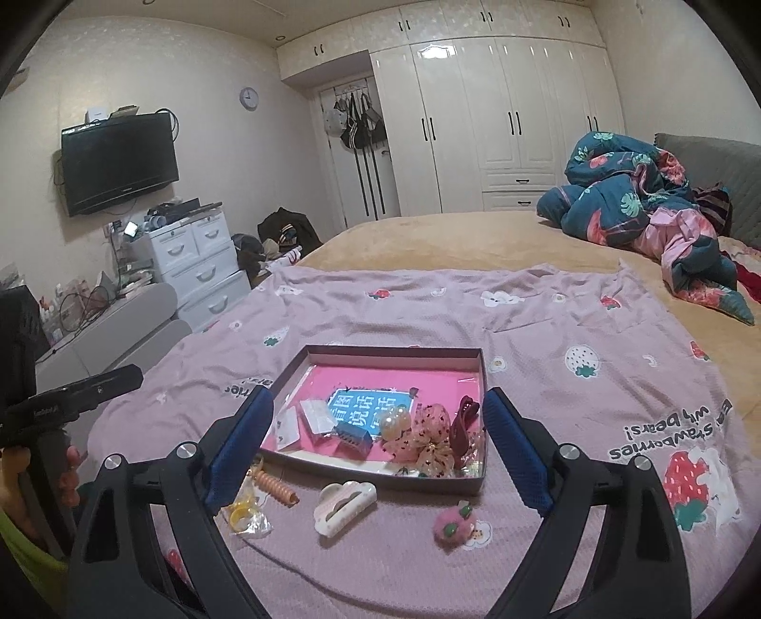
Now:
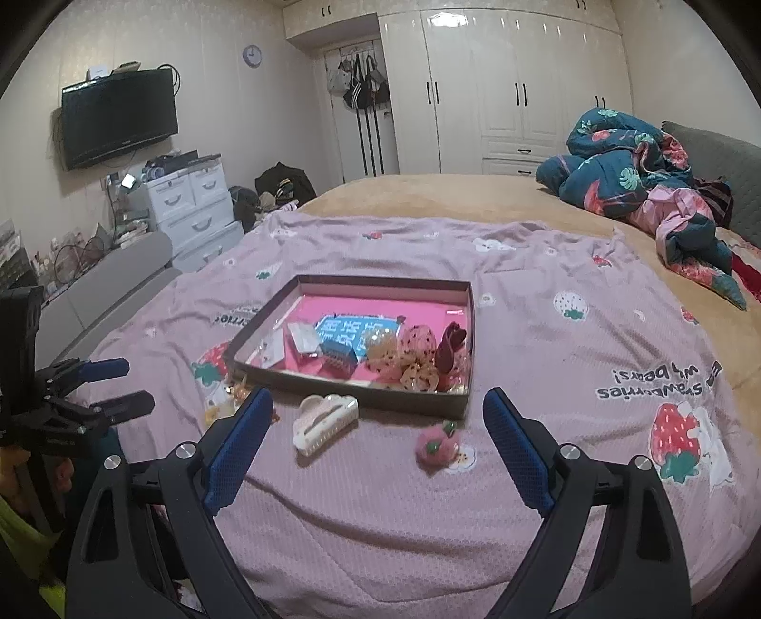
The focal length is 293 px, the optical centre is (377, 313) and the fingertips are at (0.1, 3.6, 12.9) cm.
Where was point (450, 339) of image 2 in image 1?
[464, 417]
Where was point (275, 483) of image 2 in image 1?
[300, 564]
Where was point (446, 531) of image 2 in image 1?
[464, 603]
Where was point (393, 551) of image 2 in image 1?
out of view
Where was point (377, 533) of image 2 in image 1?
[400, 608]
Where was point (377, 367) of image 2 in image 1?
[393, 451]
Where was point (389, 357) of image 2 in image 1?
[405, 441]
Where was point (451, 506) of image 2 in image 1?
[468, 580]
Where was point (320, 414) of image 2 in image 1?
[339, 501]
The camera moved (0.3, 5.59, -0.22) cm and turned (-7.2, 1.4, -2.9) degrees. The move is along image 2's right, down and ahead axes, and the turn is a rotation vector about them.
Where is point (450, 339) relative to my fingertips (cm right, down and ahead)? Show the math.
Same point in image 1: (464, 417)
Lens distortion: too large to triangulate
Depth ≈ 34.9 cm
Right of the camera ≈ 8.9 cm
Down from the camera ≈ 3.2 cm
From the fingertips = (right, down, depth) − fingertips = (8.9, 3.2, 34.9) − (0.1, 3.6, 12.9) = (8.8, -0.4, 22.0) cm
Between the fingers? no
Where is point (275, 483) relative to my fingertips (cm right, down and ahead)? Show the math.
Same point in image 1: (300, 564)
Lens distortion: too large to triangulate
Depth ≈ 22.9 cm
Right of the camera ≈ -9.6 cm
Down from the camera ≈ 16.0 cm
From the fingertips = (right, down, depth) − fingertips = (-9.6, 16.0, 22.9) − (0.1, 3.6, 12.9) = (-9.7, 12.4, 10.0) cm
Between the fingers? no
